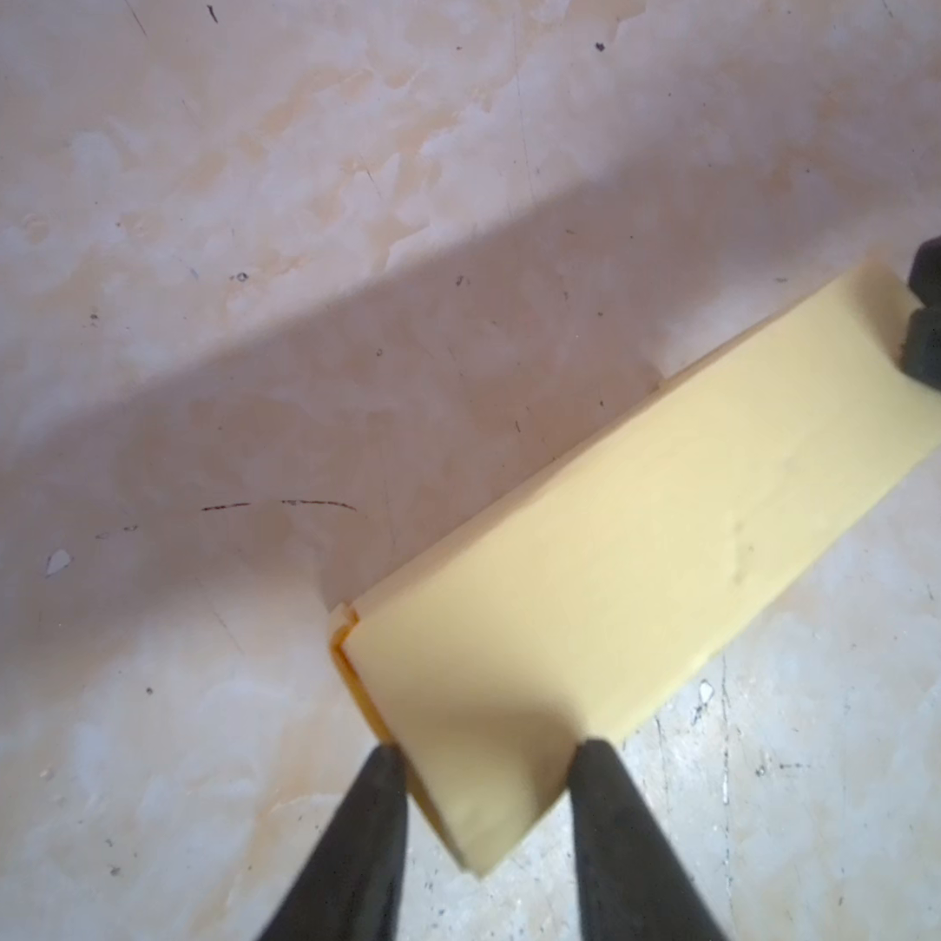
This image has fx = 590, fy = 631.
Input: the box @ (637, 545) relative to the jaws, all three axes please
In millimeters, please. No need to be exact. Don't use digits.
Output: twenty-nine millimetres to the right, then twenty-two millimetres up, then twenty-nine millimetres forward
